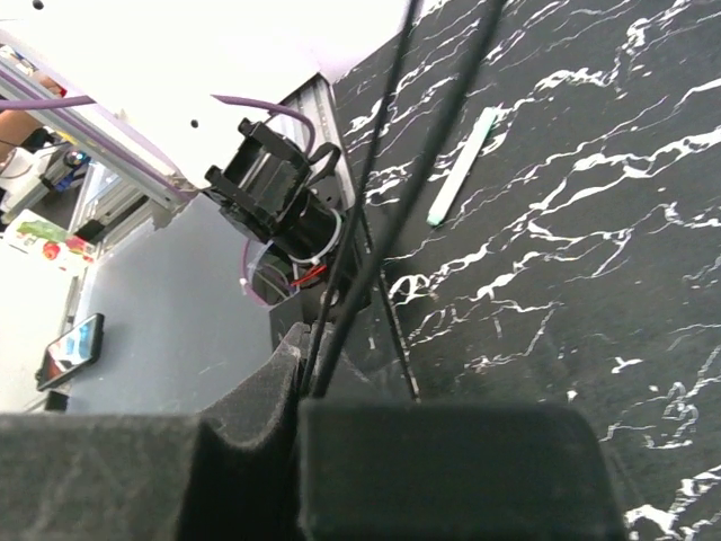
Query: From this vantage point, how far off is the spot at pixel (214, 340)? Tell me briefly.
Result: Looks like 21.0 in.
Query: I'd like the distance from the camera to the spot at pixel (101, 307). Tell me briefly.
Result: It's 29.3 in away.
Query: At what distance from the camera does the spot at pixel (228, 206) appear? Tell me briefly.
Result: The spot at pixel (228, 206) sits about 15.7 in away.
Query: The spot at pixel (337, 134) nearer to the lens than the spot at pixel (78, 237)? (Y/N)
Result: Y
